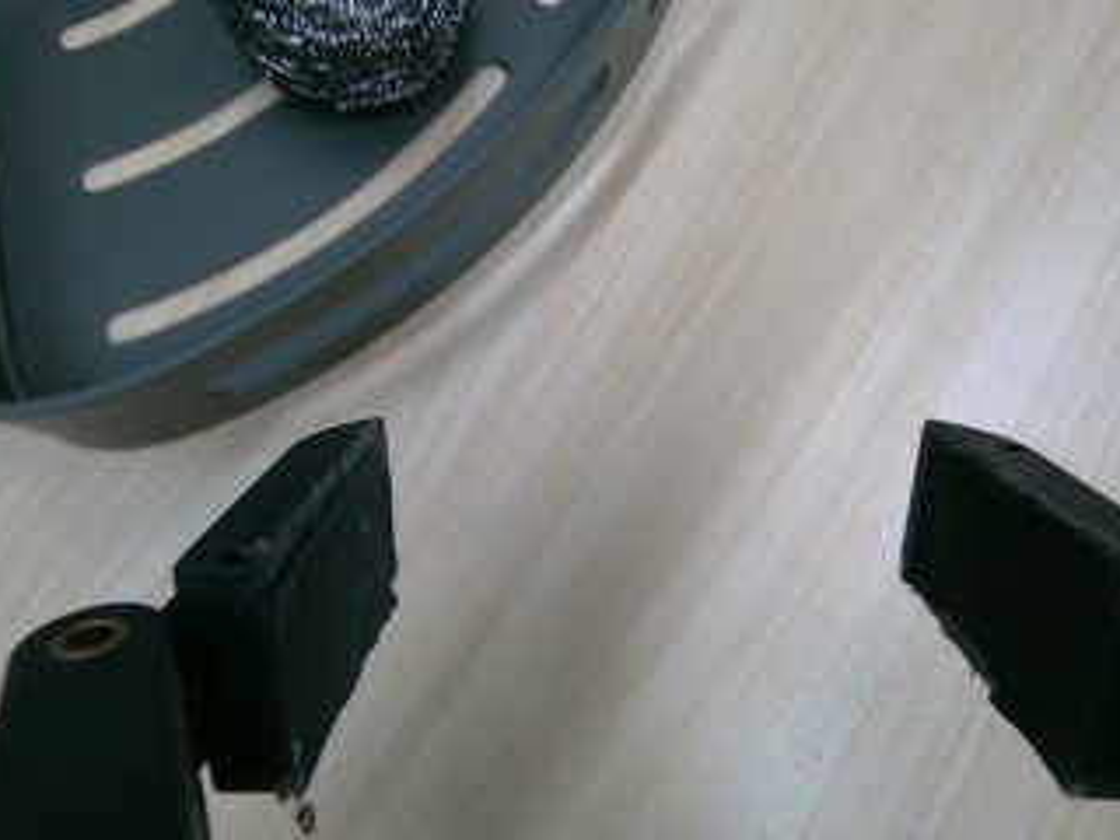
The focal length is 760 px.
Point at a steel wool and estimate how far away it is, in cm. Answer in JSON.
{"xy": [341, 43], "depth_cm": 16.6}
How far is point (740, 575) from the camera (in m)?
0.177
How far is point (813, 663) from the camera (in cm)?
17.4
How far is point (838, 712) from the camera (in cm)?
17.2
